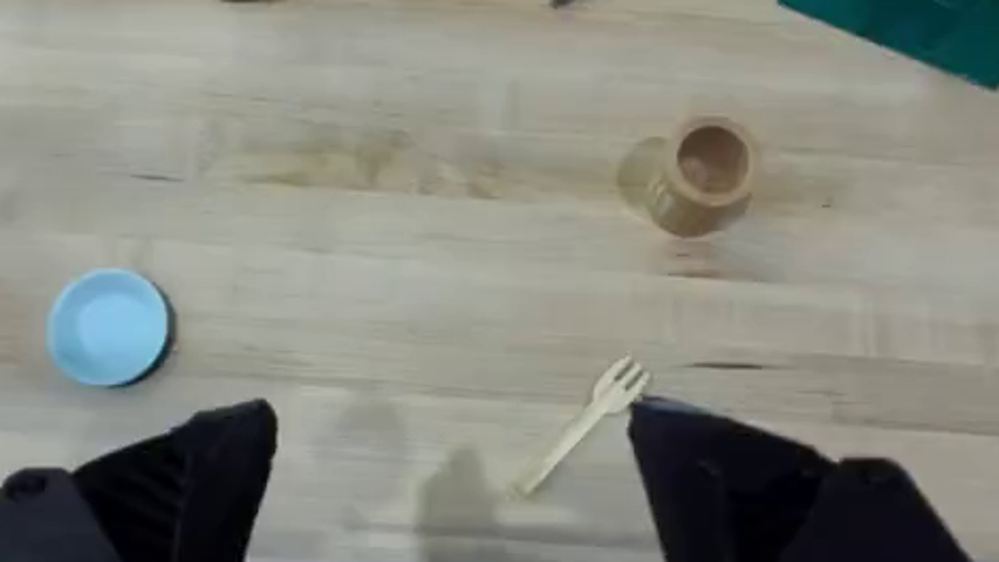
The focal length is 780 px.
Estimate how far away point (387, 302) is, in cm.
52.2
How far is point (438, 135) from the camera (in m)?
0.540
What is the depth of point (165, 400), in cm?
51.4
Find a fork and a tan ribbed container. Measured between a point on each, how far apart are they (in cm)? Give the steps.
Fork: pixel (620, 385), depth ~ 50.5 cm
Tan ribbed container: pixel (701, 186), depth ~ 50.5 cm
Gap across the image ~ 13.9 cm
Depth gap = 50.5 - 50.5 = 0.0 cm
Straight-line distance = sqrt(gap across the image**2 + depth gap**2) = sqrt(13.9**2 + 0.0**2) = 13.9 cm
